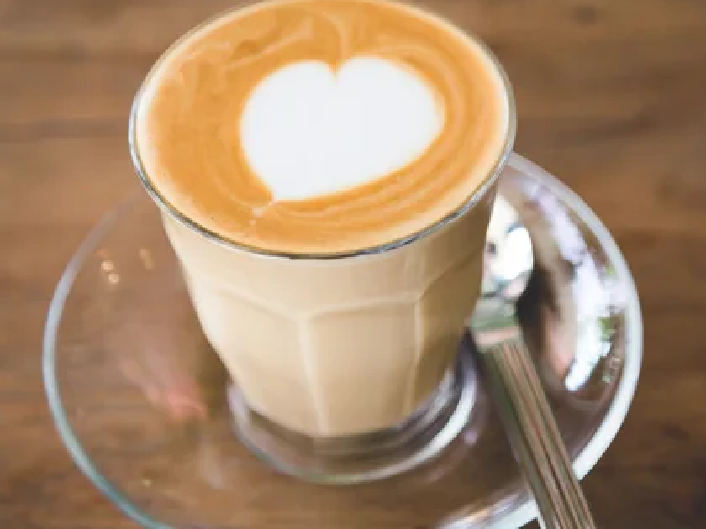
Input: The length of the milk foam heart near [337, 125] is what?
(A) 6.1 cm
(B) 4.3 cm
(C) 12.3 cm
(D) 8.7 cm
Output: B
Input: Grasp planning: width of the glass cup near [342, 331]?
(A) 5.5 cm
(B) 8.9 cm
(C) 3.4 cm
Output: B
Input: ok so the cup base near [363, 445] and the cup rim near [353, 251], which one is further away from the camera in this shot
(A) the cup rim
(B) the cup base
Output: B
